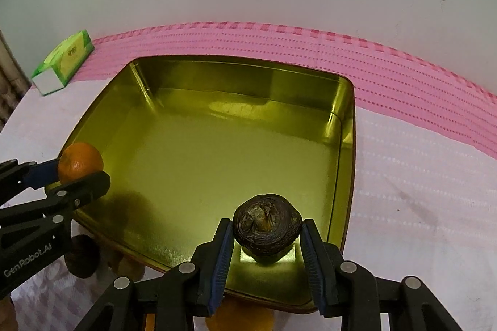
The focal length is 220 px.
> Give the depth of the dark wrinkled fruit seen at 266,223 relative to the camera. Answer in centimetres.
10.7 cm.
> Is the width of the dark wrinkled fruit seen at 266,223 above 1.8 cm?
Yes.
